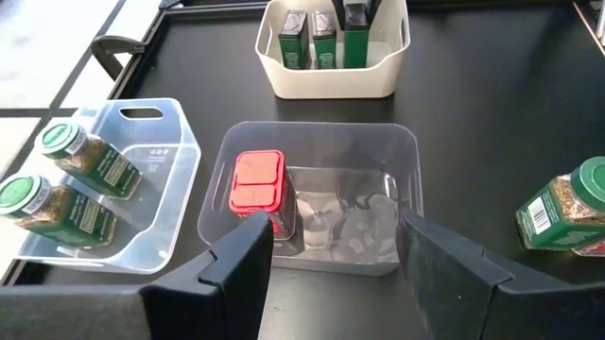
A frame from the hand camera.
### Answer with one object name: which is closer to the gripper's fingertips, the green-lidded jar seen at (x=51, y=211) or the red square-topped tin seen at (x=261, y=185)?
the red square-topped tin

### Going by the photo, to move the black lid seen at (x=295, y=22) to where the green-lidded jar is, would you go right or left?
left

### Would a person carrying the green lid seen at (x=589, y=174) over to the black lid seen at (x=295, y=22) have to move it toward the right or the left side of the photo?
left

